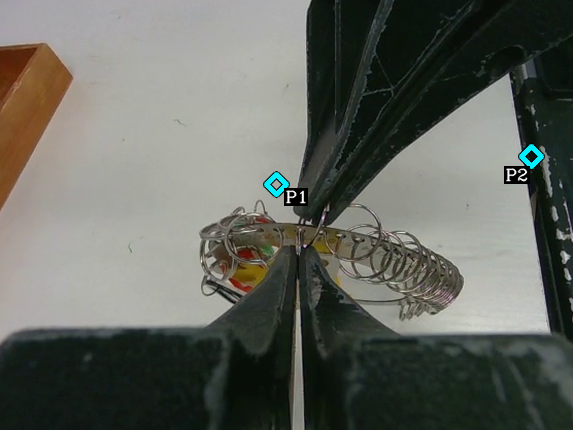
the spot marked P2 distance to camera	12.0 in.
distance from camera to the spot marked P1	13.3 in.
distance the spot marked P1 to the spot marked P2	8.1 in.
